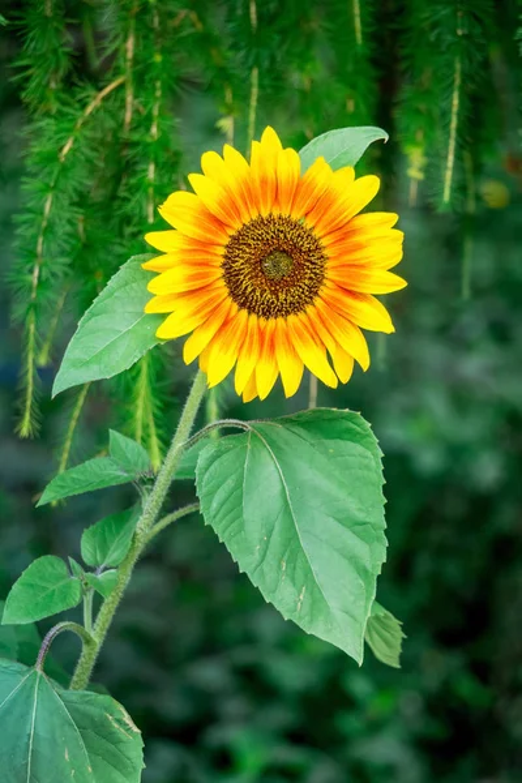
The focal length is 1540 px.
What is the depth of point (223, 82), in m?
1.07
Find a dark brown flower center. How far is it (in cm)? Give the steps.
Position in the image: (274, 266)
Endpoints: (244, 308), (304, 225)
Span in the image = √((304 − 244)² + (308 − 225)²) = 102 px
Real span ≈ 5.8 cm
Depth = focal length × real span ÷ span in the image = 1540 × 5.8 ÷ 102 = 87.6 cm
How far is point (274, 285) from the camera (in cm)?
87.2
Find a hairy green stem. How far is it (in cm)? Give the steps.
Position in the image: (141, 533)
Endpoints: (76, 689), (204, 376)
Span in the image = √((204 − 76)² + (689 − 376)²) = 338 px
Real span ≈ 19.9 cm
Depth = focal length × real span ÷ span in the image = 1540 × 19.9 ÷ 338 = 90.7 cm
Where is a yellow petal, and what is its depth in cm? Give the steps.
Position in the image: (265, 170)
Endpoints: (262, 214), (266, 128)
Span in the image = √((266 − 262)² + (214 − 128)²) = 86 px
Real span ≈ 4.7 cm
Depth = focal length × real span ÷ span in the image = 1540 × 4.7 ÷ 86 = 84.2 cm
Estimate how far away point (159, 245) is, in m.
0.85
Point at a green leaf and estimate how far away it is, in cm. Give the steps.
Position in the image: (303, 516)
Endpoints: (266, 422), (360, 662)
Span in the image = √((360 − 266)² + (662 − 422)²) = 258 px
Real span ≈ 14.3 cm
Depth = focal length × real span ÷ span in the image = 1540 × 14.3 ÷ 258 = 85.4 cm
